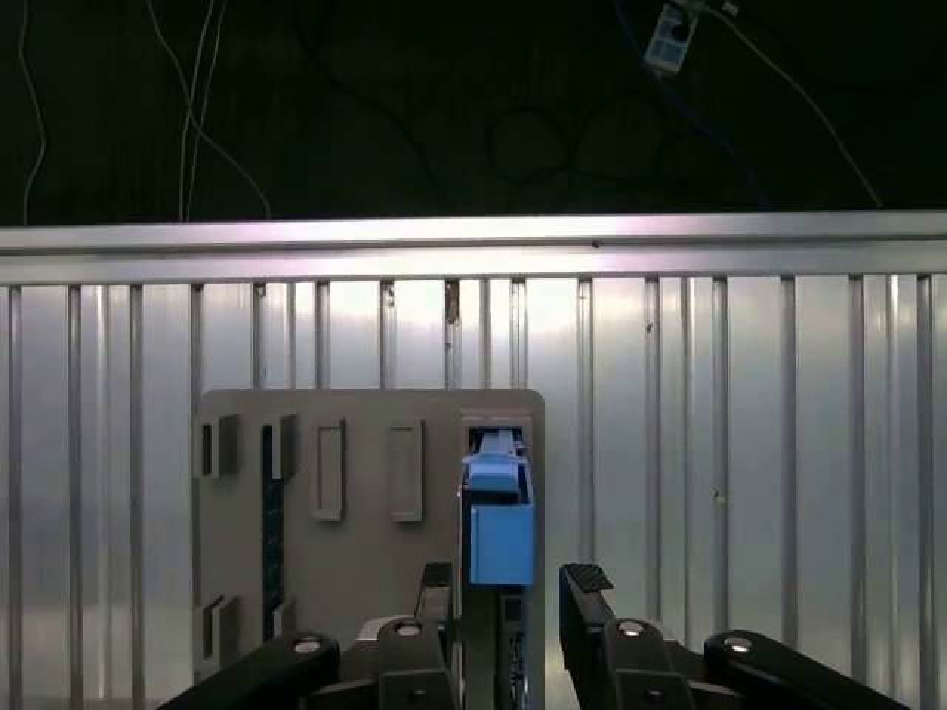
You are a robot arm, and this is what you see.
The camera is 354mm above the tabletop.
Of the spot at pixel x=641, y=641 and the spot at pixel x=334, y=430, the spot at pixel x=641, y=641 is higher.
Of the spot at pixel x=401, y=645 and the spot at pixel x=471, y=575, the spot at pixel x=471, y=575 is lower.
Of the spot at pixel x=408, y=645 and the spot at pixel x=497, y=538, the spot at pixel x=408, y=645 is higher.
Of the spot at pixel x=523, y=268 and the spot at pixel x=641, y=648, the spot at pixel x=641, y=648 is higher.
